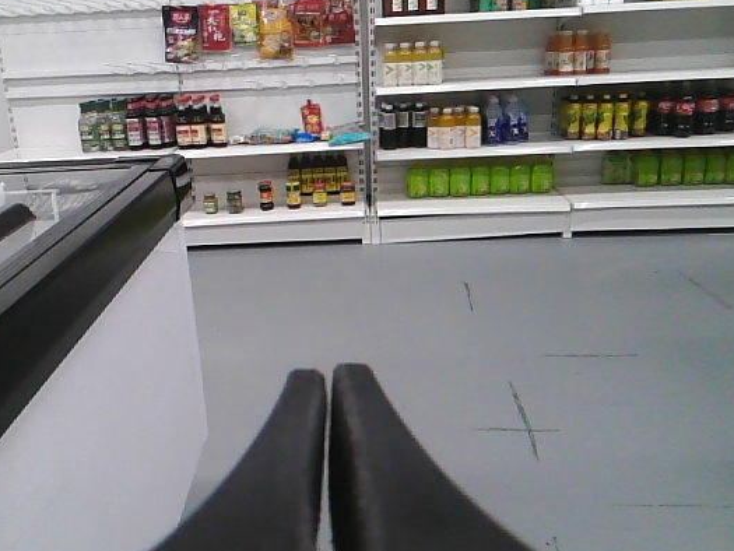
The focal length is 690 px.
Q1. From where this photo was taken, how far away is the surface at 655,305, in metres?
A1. Approx. 2.486 metres.

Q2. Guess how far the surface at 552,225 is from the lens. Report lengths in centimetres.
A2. Approx. 320.8 centimetres.

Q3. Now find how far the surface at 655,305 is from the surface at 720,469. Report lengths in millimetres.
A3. Approx. 943 millimetres.

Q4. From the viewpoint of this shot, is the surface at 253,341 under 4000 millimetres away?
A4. Yes.

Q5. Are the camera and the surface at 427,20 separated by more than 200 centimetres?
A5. Yes.

